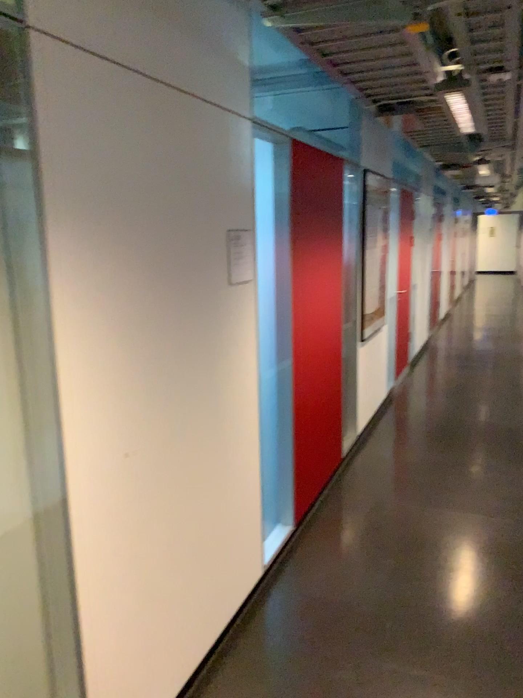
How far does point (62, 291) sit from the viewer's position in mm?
1424

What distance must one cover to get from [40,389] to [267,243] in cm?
145

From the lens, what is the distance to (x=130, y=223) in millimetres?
1647

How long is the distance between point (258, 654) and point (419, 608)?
0.77 m

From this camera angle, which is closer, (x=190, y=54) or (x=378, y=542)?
(x=190, y=54)

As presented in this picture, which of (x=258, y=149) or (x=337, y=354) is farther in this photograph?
(x=337, y=354)

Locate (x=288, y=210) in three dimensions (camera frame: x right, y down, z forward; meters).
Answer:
(0.14, -0.65, 2.87)

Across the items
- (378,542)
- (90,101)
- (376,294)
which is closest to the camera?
(90,101)

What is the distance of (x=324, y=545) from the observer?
3150 millimetres

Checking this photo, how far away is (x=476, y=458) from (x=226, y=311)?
2.83m

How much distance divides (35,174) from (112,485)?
852 mm

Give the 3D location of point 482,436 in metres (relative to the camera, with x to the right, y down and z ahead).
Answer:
(1.80, 0.77, 4.69)

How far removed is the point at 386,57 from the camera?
215 centimetres

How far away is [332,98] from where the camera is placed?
438 cm

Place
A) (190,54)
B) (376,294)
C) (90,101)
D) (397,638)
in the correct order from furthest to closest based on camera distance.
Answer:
(376,294)
(397,638)
(190,54)
(90,101)

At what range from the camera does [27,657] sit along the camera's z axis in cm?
151

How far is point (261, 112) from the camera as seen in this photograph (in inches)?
130

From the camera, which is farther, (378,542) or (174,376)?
(378,542)

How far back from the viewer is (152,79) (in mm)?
1702

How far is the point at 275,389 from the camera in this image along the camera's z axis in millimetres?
2832

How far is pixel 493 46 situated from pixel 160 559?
213cm

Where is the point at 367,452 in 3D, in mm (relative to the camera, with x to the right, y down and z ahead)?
(832, 862, 4477)

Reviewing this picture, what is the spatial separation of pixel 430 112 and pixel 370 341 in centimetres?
204
